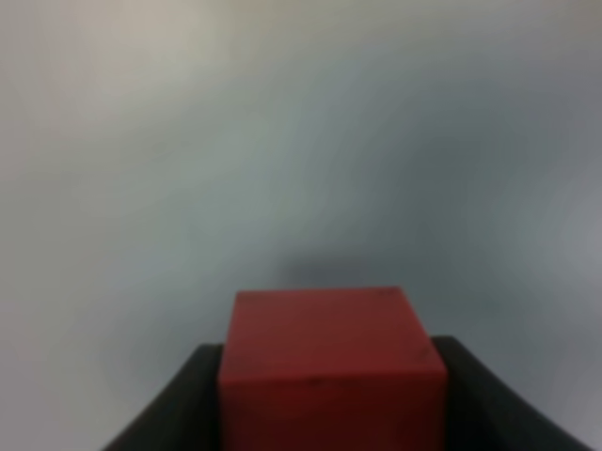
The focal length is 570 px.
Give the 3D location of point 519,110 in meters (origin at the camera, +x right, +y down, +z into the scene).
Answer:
(0.066, -0.035, 0.176)

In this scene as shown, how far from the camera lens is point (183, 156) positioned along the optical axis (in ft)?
0.56

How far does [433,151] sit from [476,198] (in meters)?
0.02

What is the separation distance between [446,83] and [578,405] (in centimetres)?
10.9

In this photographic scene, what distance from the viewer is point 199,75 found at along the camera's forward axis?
166 mm

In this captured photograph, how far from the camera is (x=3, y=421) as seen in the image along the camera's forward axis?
186 millimetres

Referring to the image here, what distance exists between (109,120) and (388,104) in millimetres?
82

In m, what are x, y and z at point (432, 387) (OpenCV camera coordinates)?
(0.025, 0.031, 0.112)

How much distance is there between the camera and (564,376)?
3.80 inches

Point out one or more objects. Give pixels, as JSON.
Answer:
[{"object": "small red matte cube", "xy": [330, 362]}]

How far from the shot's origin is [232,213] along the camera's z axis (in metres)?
0.18

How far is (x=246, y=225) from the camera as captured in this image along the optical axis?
17.8 centimetres

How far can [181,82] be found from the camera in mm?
166

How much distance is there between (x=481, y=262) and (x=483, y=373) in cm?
7.9

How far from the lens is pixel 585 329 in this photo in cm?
19.7
